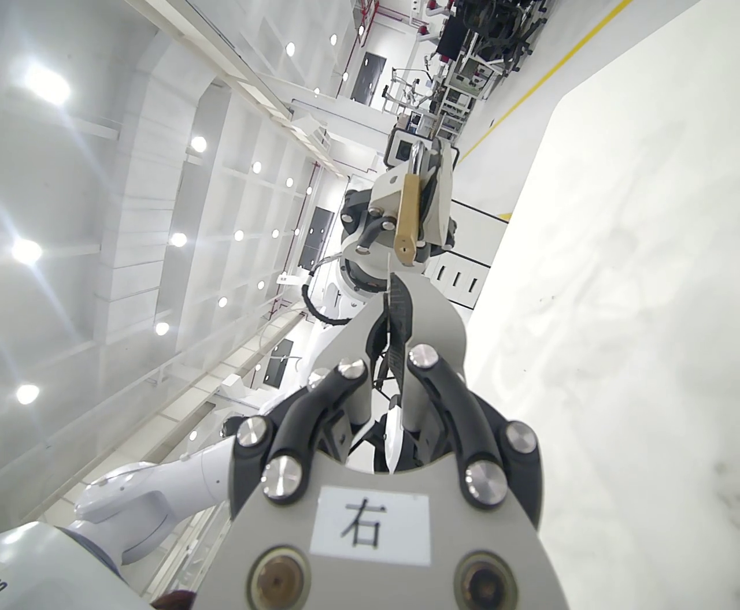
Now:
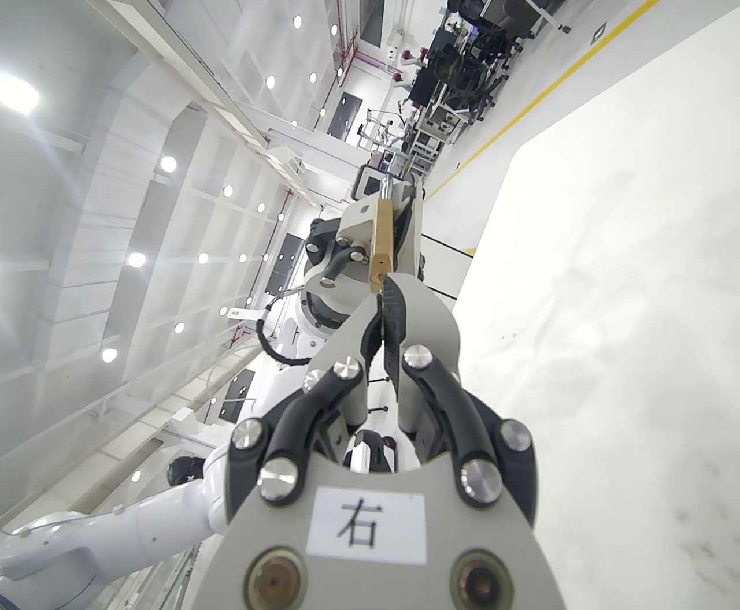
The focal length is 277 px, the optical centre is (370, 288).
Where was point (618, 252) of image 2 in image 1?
[666, 208]
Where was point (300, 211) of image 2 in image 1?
[328, 183]
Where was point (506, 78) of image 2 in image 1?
[544, 21]
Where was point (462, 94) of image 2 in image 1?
[495, 43]
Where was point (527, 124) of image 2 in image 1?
[570, 71]
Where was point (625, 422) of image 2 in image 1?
[664, 379]
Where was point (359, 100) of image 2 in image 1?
[383, 59]
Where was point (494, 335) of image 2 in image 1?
[530, 299]
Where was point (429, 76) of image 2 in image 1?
[458, 25]
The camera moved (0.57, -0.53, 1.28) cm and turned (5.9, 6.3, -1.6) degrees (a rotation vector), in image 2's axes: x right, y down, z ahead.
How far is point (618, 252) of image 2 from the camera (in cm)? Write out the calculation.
In image 1: (666, 208)
Lens distortion: too large to triangulate
Estimated depth ≈ 24.2 cm
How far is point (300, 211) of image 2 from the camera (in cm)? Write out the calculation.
In image 1: (328, 183)
Lens distortion: small
Corrected for the turn = (328, 183) rotated by (-5.9, -6.3, 1.6) degrees = (301, 211)
Shift in x = 301 - 300 = 1 px, too small to triangulate
Estimated depth ≈ 666.7 cm
